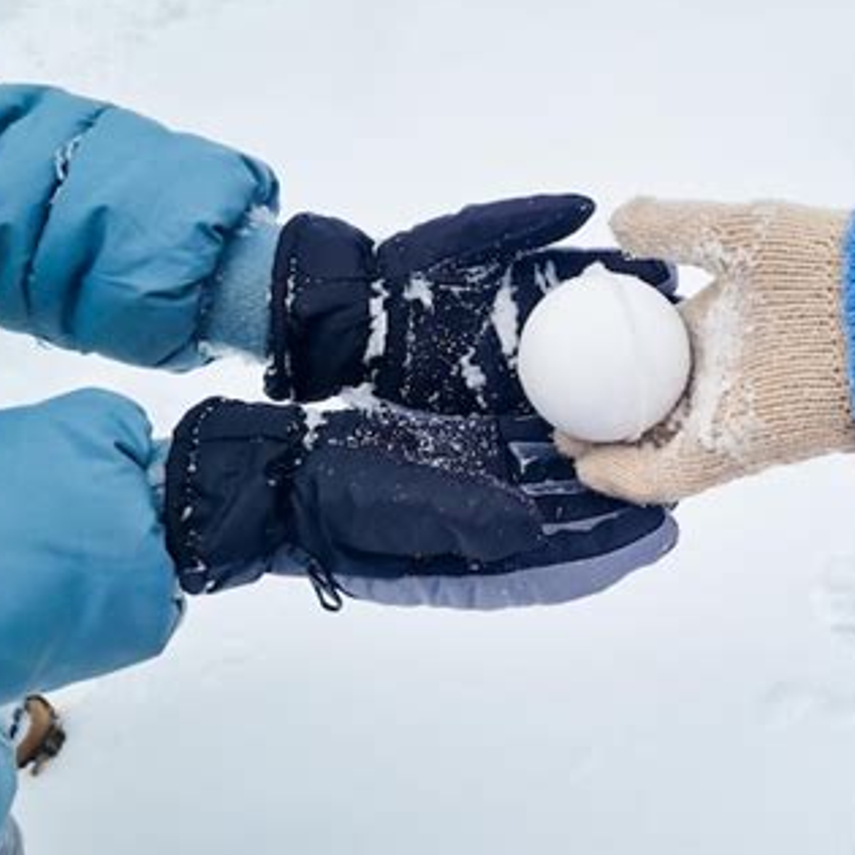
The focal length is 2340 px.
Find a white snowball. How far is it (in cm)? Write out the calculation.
Position in the image: (603, 356)
Opposite edges: (538, 411), (669, 302)
Apparent size = √((669 − 538)² + (411 − 302)²) = 170 px
Real size ≈ 7.1 cm
Distance = focal length × real size ÷ apparent size = 2340 × 7.1 ÷ 170 = 97.7 cm
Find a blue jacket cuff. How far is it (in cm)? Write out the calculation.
Position in the image: (242, 294)
Opposite edges: (229, 351), (261, 213)
Apparent size = √((261 − 229)² + (351 − 213)²) = 142 px
Real size ≈ 6.3 cm
Distance = focal length × real size ÷ apparent size = 2340 × 6.3 ÷ 142 = 103.8 cm
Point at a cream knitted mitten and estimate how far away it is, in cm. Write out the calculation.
Position in the image: (739, 348)
Opposite edges: (696, 492), (780, 202)
Apparent size = √((780 − 696)² + (492 − 202)²) = 302 px
Real size ≈ 12.5 cm
Distance = focal length × real size ÷ apparent size = 2340 × 12.5 ÷ 302 = 96.9 cm
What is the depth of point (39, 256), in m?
1.008
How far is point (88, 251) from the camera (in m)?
1.014
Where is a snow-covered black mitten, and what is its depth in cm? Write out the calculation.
Position in the image: (394, 508)
Opposite edges: (166, 481), (671, 536)
Apparent size = √((671 − 166)² + (536 − 481)²) = 508 px
Real size ≈ 21.7 cm
Distance = focal length × real size ÷ apparent size = 2340 × 21.7 ÷ 508 = 100.0 cm
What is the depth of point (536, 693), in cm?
117.0
